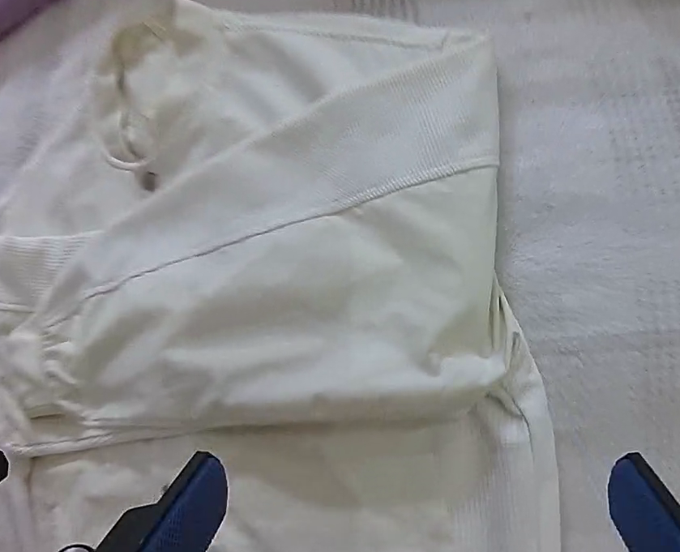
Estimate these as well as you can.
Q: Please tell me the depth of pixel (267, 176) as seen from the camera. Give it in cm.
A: Pixel (267, 176) sits about 38.6cm away.
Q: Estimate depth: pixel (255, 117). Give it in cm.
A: Its depth is about 40.0cm.
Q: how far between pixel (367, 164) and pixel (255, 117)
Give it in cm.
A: They're about 11.2cm apart.
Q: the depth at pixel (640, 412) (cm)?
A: That's 27.0cm.
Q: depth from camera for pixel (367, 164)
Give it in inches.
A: That's 14.1in.
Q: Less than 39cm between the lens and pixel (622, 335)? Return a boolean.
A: true
